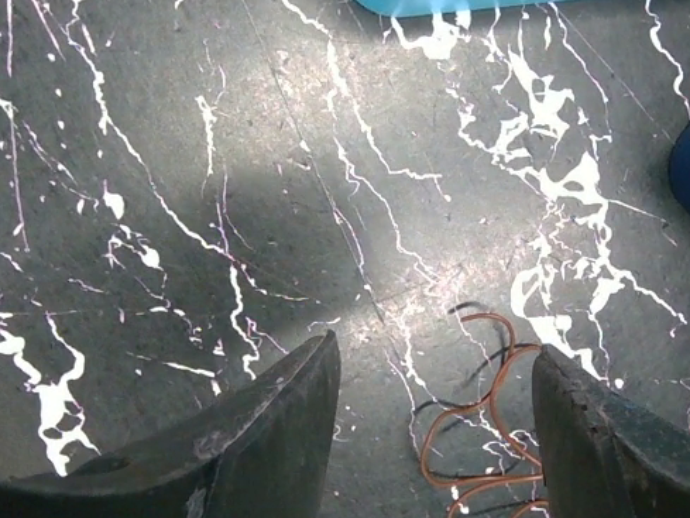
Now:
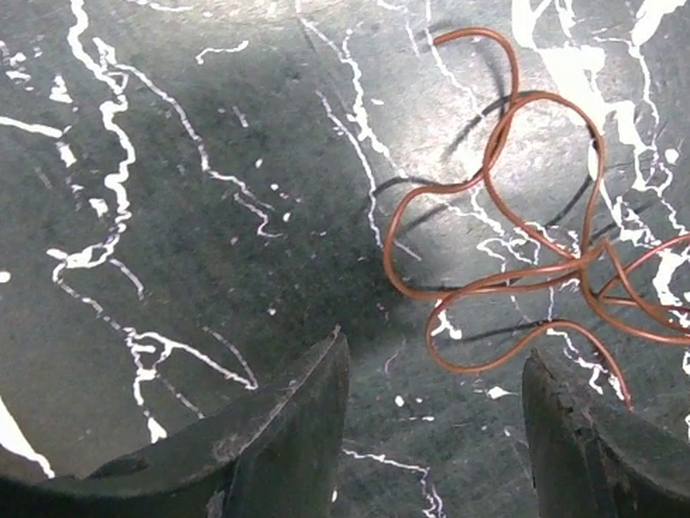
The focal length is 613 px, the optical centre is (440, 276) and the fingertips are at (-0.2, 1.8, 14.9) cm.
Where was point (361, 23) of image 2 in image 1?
[413, 304]
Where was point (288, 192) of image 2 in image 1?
[356, 411]
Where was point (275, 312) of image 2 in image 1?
[339, 493]
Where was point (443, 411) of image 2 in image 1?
out of view
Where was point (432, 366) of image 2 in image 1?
out of view
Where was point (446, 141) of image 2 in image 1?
[465, 377]
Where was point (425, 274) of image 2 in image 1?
[445, 467]
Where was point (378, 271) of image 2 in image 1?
[413, 465]
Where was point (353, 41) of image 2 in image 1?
[407, 315]
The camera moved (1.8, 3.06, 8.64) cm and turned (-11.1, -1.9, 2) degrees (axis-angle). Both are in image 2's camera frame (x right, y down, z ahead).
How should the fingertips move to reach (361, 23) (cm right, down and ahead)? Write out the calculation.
Same point in image 1: (413, 304)
Lens distortion: small
Without the rotation = (413, 304) rotated by (11.1, 1.9, -2) degrees = (432, 185)
Shift in y = 185 - 23 = 162 px
Pixels from centre = 185 - 276 = -91 px
Depth = (focal length * move down - pixels from centre * move ahead) / shift = (613 * 3.06 - (-91) * 8.64) / 162 = (1875.78 - (-786.24)) / 162 = 2662.02 / 162 = 16.4 cm
Right of the camera = (x - centre x) * depth / focal length = (361 - 440) * 16.4 / 613 = -2.1 cm
Down from the camera = (y - centre y) * depth / focal length = (23 - 276) * 16.4 / 613 = -6.8 cm
From the fingertips = (right, down, depth) - fingertips = (-2.1, -6.8, 16.4) - (-0.2, 1.8, 14.9) = (-1.9, -8.6, 1.5) cm
Between the fingers? no
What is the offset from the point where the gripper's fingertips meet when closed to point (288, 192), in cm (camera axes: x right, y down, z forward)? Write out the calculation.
Same point in image 1: (356, 411)
Lens distortion: small
Without the rotation = (356, 411) rotated by (11.1, 1.9, -2) degrees = (381, 292)
Shift in y = 292 - 192 = 100 px
Pixels from centre = 292 - 276 = 16 px
Depth = (focal length * move down - pixels from centre * move ahead) / shift = (613 * 3.06 - 16 * 8.64) / 100 = (1875.78 - 138.24) / 100 = 1737.54 / 100 = 17.4 cm
Right of the camera = (x - centre x) * depth / focal length = (288 - 440) * 17.4 / 613 = -4.3 cm
Down from the camera = (y - centre y) * depth / focal length = (192 - 276) * 17.4 / 613 = -2.4 cm
From the fingertips = (right, down, depth) - fingertips = (-4.3, -2.4, 17.4) - (-0.2, 1.8, 14.9) = (-4.1, -4.2, 2.5) cm
Between the fingers? no
